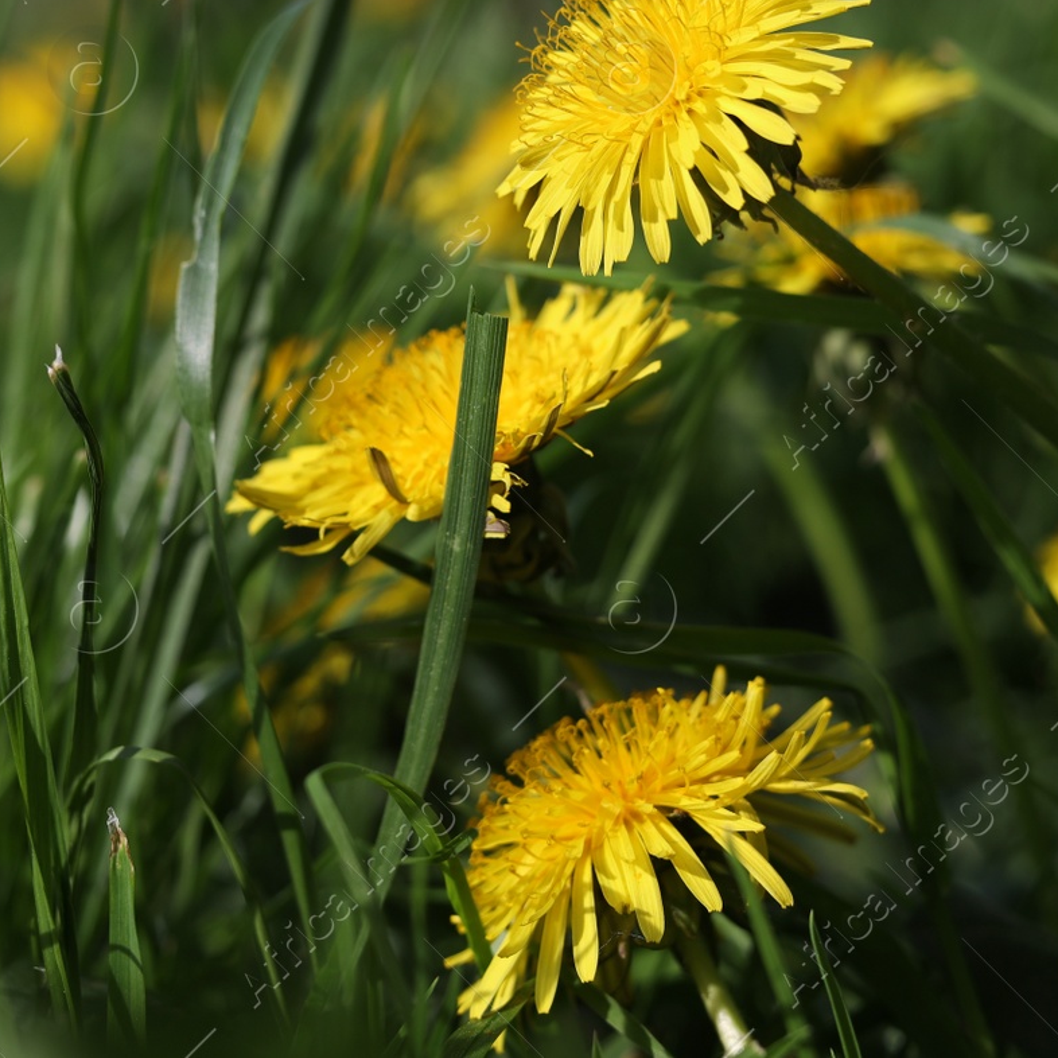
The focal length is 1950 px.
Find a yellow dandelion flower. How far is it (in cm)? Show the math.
Location: (423, 401)
Endpoints: (229, 509), (664, 307)
Span in pixels = √((664 − 229)² + (509 − 307)²) = 480 px
Actual span ≈ 4.6 cm
Distance = focal length × actual span ÷ span in pixels = 1950 × 4.6 ÷ 480 = 18.7 cm
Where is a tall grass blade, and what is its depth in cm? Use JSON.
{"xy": [16, 660], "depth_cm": 17.0}
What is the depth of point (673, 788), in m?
0.167
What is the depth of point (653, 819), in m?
0.164
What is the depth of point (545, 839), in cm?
16.9
